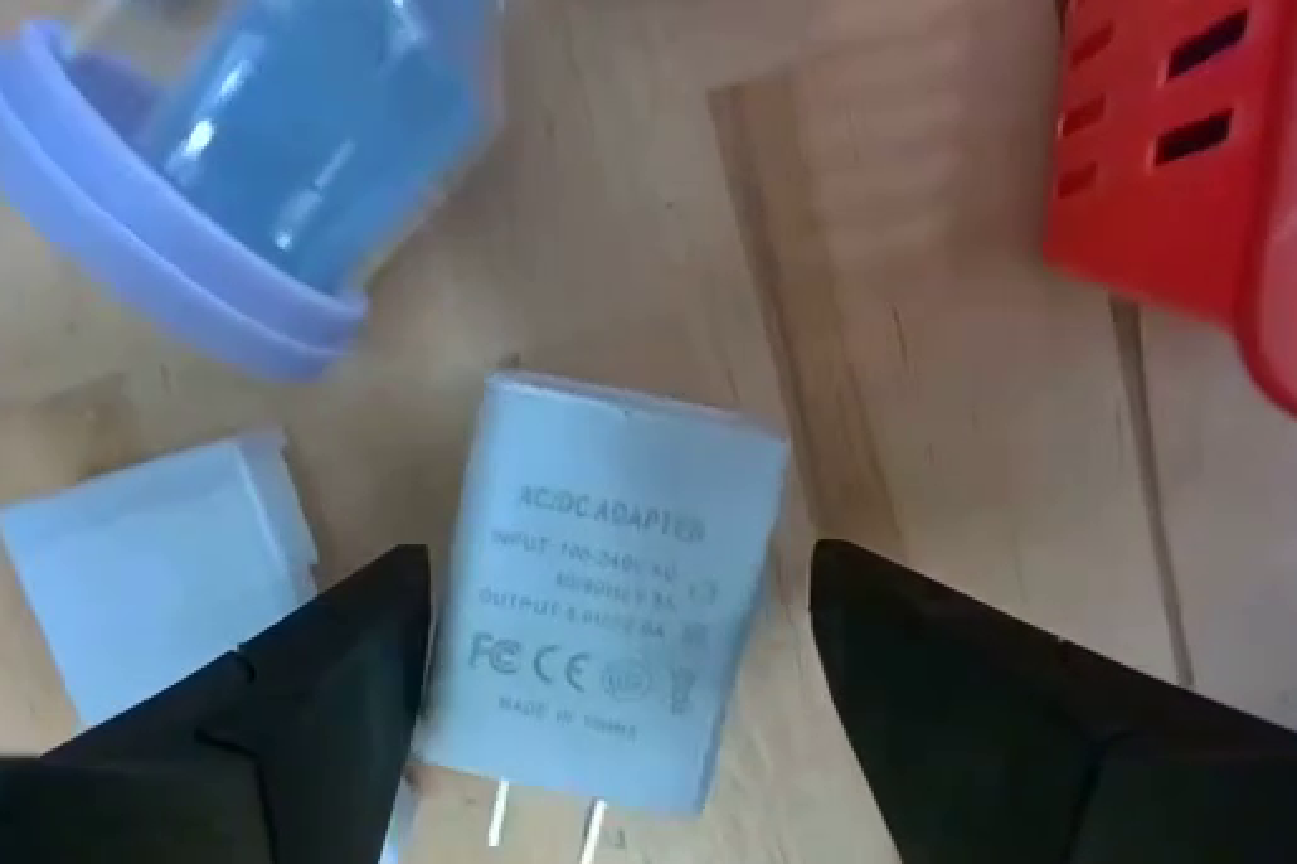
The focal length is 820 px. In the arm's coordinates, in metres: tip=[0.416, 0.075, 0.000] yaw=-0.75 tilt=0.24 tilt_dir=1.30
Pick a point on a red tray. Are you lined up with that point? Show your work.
Red tray: pixel (1217, 205)
Going straight down, the gripper lands at: (638, 585)
Gap right in the picture ≈ 0.043 m
Gap up in the picture ≈ 0.043 m
Picture right, in the arm's axes = (cos(yaw), sin(yaw)) = (cos(-0.75), sin(-0.75)) = (0.732, -0.682)
Picture up, in the arm's axes = (-sin(yaw), cos(yaw)) = (0.682, 0.732)
Move = gap right × picture right + gap up × picture up = 0.043 × (0.732, -0.682) + 0.043 × (0.682, 0.732) = (0.061, 0.002) m
New position = tip + move = (0.416, 0.075) + (0.061, 0.002) = (0.477, 0.077) m
Length of the move = √(0.061² + 0.002²) = 0.061 m
Lined up (within 0.02 m)? 0.061 ≥ 0.02, so no
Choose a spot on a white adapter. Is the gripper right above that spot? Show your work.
White adapter: pixel (610, 598)
Going straight down, the gripper lands at: (638, 585)
Gap right in the picture ≈ -0.003 m
Gap up in the picture ≈ 0.003 m
Picture right, in the arm's axes = (cos(yaw), sin(yaw)) = (cos(-0.75), sin(-0.75)) = (0.732, -0.682)
Picture up, in the arm's axes = (-sin(yaw), cos(yaw)) = (0.682, 0.732)
Move = gap right × picture right + gap up × picture up = -0.003 × (0.732, -0.682) + 0.003 × (0.682, 0.732) = (0.000, 0.004) m
New position = tip + move = (0.416, 0.075) + (0.000, 0.004) = (0.416, 0.079) m
Length of the move = √(0.000² + 0.004²) = 0.004 m
Lined up (within 0.02 m)? 0.004 < 0.02, so yes
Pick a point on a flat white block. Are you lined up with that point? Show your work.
Flat white block: pixel (172, 593)
Going straight down, the gripper lands at: (638, 585)
Gap right in the picture ≈ -0.059 m
Gap up in the picture ≈ 0.001 m
Picture right, in the arm's axes = (cos(yaw), sin(yaw)) = (cos(-0.75), sin(-0.75)) = (0.732, -0.682)
Picture up, in the arm's axes = (-sin(yaw), cos(yaw)) = (0.682, 0.732)
Move = gap right × picture right + gap up × picture up = -0.059 × (0.732, -0.682) + 0.001 × (0.682, 0.732) = (-0.043, 0.041) m
New position = tip + move = (0.416, 0.075) + (-0.043, 0.041) = (0.373, 0.116) m
Length of the move = √((-0.043)² + 0.041²) = 0.059 m
Lined up (within 0.02 m)? 0.059 ≥ 0.02, so no
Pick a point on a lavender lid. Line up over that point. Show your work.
Lavender lid: pixel (159, 240)
Going straight down, the gripper lands at: (638, 585)
Gap right in the picture ≈ -0.043 m
Gap up in the picture ≈ 0.042 m
Picture right, in the arm's axes = (cos(yaw), sin(yaw)) = (cos(-0.75), sin(-0.75)) = (0.732, -0.682)
Picture up, in the arm's axes = (-sin(yaw), cos(yaw)) = (0.682, 0.732)
Move = gap right × picture right + gap up × picture up = -0.043 × (0.732, -0.682) + 0.042 × (0.682, 0.732) = (-0.003, 0.060) m
New position = tip + move = (0.416, 0.075) + (-0.003, 0.060) = (0.413, 0.135) m
Length of the move = √((-0.003)² + 0.060²) = 0.060 m
Lined up before the move (within 0.02 m)? 0.060 ≥ 0.02, so no
